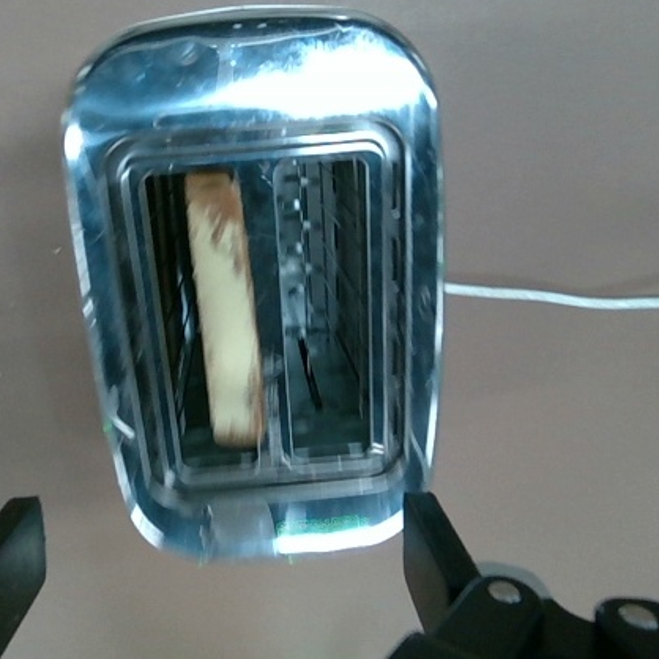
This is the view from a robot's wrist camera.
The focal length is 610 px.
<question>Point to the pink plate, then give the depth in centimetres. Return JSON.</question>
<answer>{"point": null, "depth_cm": null}</answer>
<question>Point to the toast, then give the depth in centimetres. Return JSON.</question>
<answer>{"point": [224, 312], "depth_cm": 25.6}</answer>
